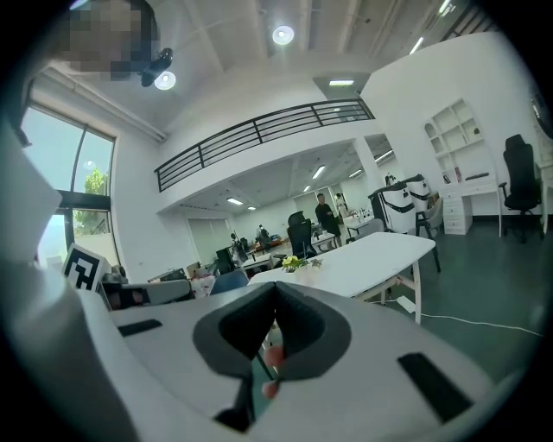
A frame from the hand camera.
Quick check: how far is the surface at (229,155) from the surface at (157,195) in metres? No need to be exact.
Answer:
2.2
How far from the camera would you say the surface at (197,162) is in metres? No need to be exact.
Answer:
2.8
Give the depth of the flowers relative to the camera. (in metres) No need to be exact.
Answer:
0.7
